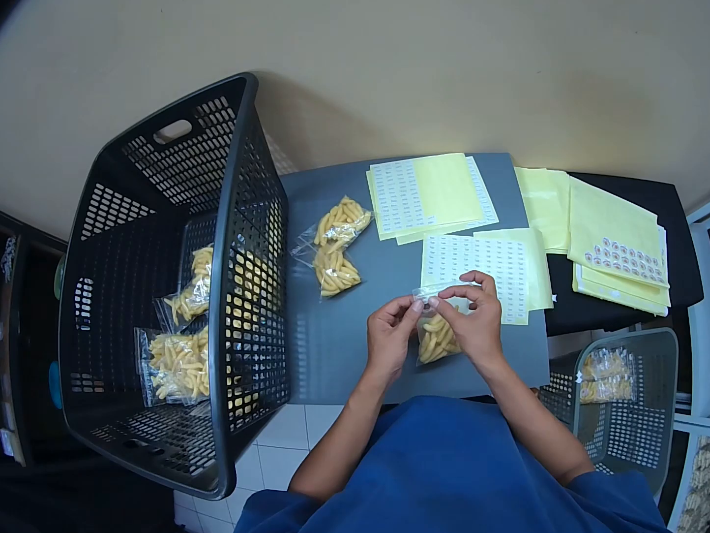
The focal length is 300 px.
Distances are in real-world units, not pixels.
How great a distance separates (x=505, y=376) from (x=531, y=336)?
0.643ft

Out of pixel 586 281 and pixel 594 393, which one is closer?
pixel 586 281

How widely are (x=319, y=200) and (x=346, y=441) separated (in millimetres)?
473

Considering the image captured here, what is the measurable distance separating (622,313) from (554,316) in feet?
0.755

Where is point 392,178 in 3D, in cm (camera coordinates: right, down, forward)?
(7.5, -18.3, 60.7)

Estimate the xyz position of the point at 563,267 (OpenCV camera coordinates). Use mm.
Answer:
(453, -4, 547)

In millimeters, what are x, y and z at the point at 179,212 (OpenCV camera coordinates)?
(-437, -137, 649)

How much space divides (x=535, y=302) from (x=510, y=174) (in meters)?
0.274

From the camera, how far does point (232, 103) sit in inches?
16.15

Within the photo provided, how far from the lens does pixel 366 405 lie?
38.5cm

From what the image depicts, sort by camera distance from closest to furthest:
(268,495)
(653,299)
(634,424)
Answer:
(268,495) → (653,299) → (634,424)

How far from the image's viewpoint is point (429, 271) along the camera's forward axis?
54.3 centimetres

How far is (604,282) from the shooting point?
1.654 ft

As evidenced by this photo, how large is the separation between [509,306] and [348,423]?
34.8 cm

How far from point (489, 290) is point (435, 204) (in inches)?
9.16

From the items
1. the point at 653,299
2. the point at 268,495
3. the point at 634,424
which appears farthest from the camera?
the point at 634,424

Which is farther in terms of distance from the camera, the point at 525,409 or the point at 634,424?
the point at 634,424

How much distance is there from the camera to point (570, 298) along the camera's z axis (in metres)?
0.531

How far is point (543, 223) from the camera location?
0.579 meters

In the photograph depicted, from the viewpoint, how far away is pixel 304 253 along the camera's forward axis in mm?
578

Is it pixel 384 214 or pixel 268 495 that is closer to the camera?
pixel 268 495

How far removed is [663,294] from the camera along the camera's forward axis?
46.1 cm

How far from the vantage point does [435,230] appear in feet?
1.848
